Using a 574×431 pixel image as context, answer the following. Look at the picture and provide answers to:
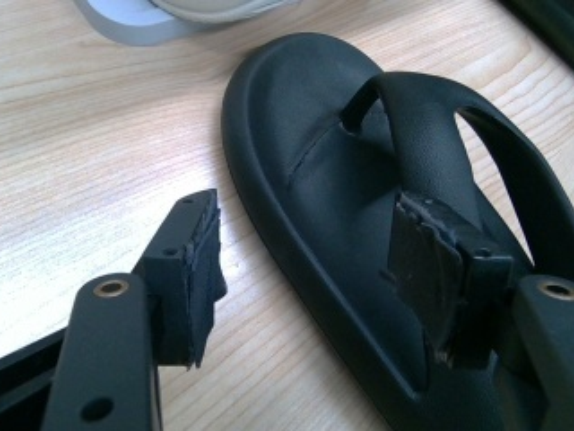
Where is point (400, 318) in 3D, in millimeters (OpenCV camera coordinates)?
(44, 40, 153)

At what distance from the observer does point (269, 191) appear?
161 mm

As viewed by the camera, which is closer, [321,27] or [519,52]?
[321,27]

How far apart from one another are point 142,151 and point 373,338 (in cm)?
12.2

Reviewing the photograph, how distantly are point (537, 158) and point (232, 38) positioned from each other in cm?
16.1

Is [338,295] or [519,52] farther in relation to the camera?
[519,52]

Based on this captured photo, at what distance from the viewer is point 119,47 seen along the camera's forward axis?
0.182 meters

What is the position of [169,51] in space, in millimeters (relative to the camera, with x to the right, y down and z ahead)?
(-59, -82, 192)

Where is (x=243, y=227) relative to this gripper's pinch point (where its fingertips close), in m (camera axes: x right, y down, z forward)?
(-0.024, 0.003, 0.058)

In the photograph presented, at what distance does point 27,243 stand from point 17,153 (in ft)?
0.124

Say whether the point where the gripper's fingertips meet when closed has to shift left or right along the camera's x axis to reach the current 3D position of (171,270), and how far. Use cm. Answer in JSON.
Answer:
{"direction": "left", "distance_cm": 2.6}

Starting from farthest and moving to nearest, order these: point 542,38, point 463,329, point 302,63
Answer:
1. point 542,38
2. point 302,63
3. point 463,329

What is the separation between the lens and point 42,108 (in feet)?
0.515

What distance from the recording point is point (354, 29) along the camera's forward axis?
25.1 cm

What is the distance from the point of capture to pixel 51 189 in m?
0.146

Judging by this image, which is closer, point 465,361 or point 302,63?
point 465,361

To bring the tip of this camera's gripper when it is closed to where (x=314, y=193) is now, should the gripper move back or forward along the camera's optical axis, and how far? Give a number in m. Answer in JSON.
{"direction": "forward", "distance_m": 0.057}

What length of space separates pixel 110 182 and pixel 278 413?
11.2 centimetres

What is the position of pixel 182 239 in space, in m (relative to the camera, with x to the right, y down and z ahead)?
(-0.022, 0.005, 0.079)

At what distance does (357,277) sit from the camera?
0.516 ft

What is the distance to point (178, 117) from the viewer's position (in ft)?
0.588

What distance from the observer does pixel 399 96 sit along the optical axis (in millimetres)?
156

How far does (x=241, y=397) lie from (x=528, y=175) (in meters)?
0.155

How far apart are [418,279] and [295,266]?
2.70 inches

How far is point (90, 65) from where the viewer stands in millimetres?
173

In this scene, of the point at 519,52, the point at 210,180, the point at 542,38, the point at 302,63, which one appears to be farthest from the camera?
the point at 542,38

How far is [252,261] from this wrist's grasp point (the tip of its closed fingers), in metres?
0.059
